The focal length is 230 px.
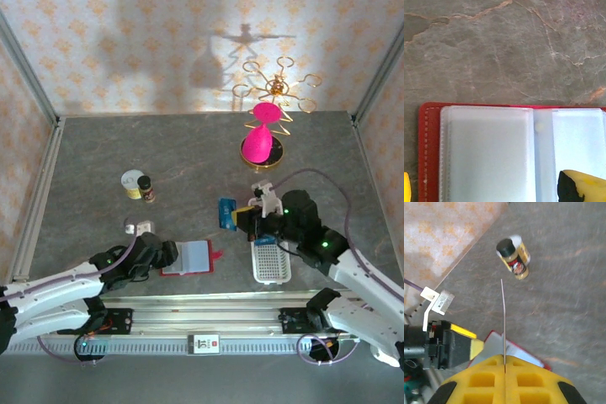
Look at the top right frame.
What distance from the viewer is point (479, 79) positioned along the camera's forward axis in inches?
5.62

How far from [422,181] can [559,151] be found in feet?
0.294

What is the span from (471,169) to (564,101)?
0.309 feet

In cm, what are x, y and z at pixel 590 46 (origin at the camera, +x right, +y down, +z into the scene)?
(7.2, -4.7, 20.2)

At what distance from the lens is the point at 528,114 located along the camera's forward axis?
0.144 metres

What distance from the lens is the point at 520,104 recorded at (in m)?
0.156

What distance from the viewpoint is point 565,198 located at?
88 millimetres

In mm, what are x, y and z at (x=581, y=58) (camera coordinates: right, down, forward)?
(63, -36, 195)

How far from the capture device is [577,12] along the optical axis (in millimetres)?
198

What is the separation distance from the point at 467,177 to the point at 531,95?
0.073 m

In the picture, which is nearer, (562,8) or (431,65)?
(431,65)

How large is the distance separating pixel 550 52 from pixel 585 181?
116mm

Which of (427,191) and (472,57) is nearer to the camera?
(427,191)

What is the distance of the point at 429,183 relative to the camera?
11.3cm

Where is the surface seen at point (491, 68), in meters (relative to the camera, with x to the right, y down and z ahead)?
(-0.009, -0.021, 0.148)

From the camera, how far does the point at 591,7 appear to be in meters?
0.209

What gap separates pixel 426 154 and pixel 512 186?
5.2cm

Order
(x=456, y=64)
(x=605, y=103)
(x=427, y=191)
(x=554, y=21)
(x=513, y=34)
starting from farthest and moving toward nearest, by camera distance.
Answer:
(x=605, y=103) → (x=554, y=21) → (x=513, y=34) → (x=456, y=64) → (x=427, y=191)

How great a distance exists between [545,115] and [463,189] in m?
0.072

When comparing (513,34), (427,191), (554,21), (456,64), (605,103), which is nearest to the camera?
(427,191)

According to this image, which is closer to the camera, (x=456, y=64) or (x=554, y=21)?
(x=456, y=64)

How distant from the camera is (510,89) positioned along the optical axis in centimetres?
15.4

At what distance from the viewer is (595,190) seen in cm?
7.5
